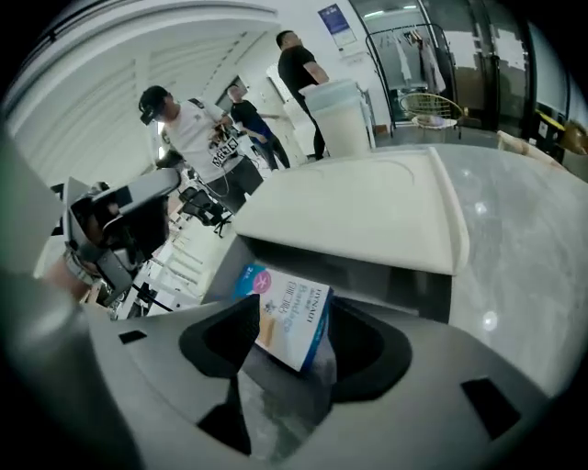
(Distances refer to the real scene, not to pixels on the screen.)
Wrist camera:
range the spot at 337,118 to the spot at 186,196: 2.56 m
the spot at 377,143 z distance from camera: 1.60 m
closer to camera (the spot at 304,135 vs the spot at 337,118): The spot at 337,118
